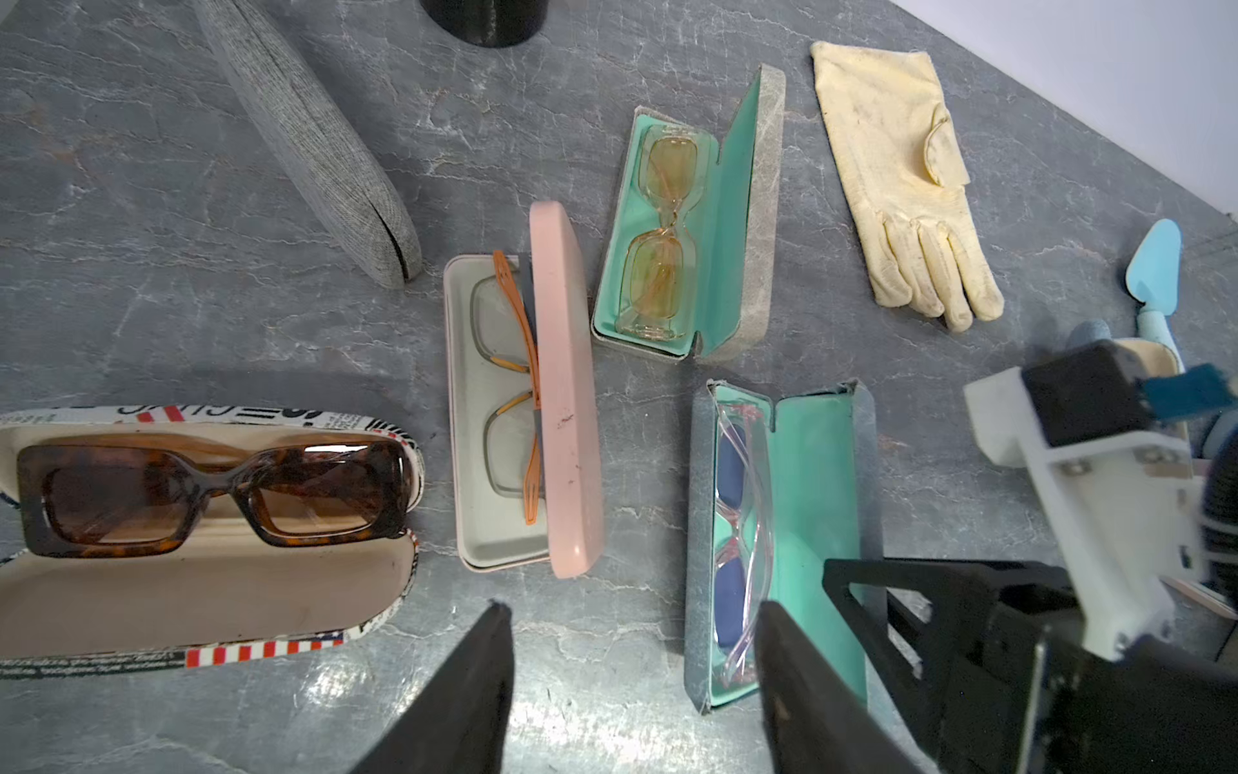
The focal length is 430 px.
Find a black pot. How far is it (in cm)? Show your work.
Position in the image: (513, 25)
Opposite edges: (437, 23), (542, 23)
Apparent size = 542 - 437 = 105 px
Real size ≈ 6.9 cm
Distance = focal length * real size / apparent size = 430 * 6.9 / 105 = 28.3 cm
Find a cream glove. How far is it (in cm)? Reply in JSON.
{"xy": [879, 89], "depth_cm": 38.6}
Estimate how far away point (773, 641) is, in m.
0.076
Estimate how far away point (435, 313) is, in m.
0.258
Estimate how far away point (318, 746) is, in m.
0.208
